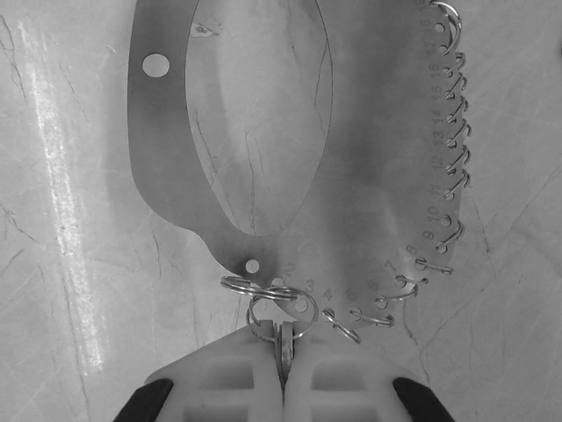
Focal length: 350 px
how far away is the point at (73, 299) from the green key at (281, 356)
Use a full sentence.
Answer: The distance separating the green key at (281, 356) and the point at (73, 299) is roughly 10.4 centimetres.
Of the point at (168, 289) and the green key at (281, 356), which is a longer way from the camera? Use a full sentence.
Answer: For the point at (168, 289) versus the green key at (281, 356), the deeper object is the point at (168, 289).
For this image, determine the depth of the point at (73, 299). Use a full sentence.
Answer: From the viewpoint of this photo, the point at (73, 299) is 13.7 centimetres away.
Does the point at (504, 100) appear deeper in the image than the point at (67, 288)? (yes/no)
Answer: yes
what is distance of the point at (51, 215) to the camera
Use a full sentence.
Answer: The point at (51, 215) sits 13.4 centimetres from the camera.
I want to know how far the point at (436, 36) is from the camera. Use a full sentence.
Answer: The camera sees the point at (436, 36) at a depth of 14.3 centimetres.
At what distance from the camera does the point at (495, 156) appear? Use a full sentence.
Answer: The depth of the point at (495, 156) is 15.9 centimetres.
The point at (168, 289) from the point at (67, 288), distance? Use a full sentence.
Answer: In the real scene, the point at (168, 289) and the point at (67, 288) are separated by 3.9 centimetres, point to point.
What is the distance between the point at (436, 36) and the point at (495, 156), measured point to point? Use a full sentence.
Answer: Taking depth into account, the point at (436, 36) and the point at (495, 156) are 6.1 centimetres apart.
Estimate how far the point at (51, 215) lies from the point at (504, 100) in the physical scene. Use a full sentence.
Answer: The distance from the point at (504, 100) to the point at (51, 215) is 20.1 centimetres.
